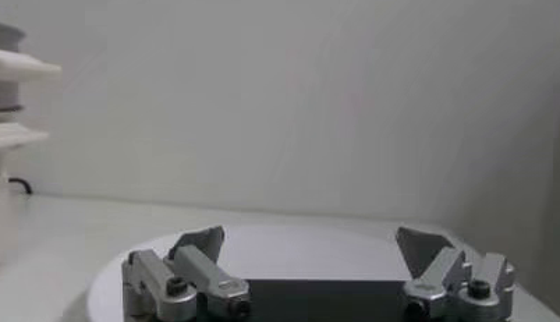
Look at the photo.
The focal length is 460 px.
Of the plate at 286,254 and point 302,108, the one in front from the camera's view is the plate at 286,254.
Seen from the camera, point 177,32 lies at a depth of 67 cm.
The segment joining point 177,32 and the plate at 286,254 has a length of 37 cm.
